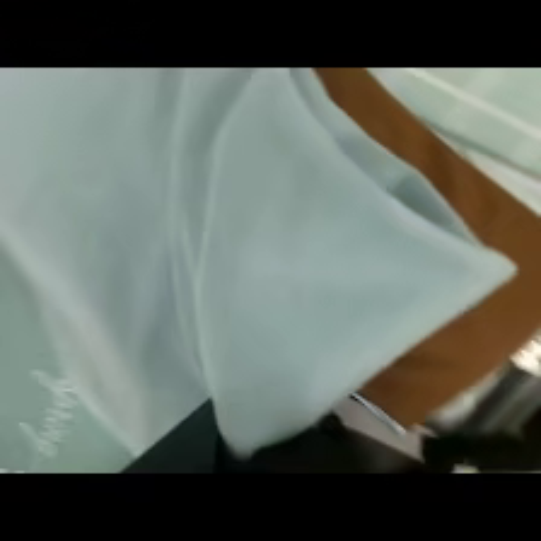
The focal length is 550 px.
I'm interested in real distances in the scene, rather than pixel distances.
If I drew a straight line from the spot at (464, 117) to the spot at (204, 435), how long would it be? approx. 0.31 meters
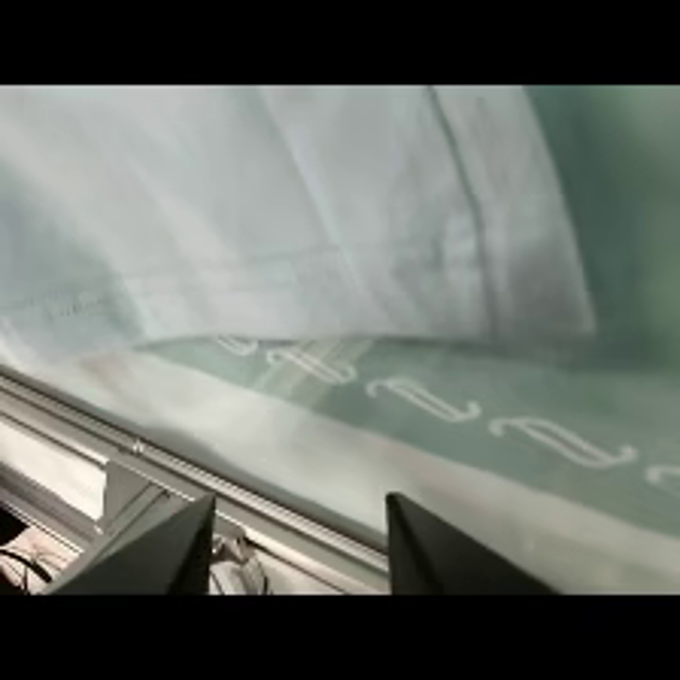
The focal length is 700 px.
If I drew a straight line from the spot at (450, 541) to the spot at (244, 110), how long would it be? approx. 0.11 meters
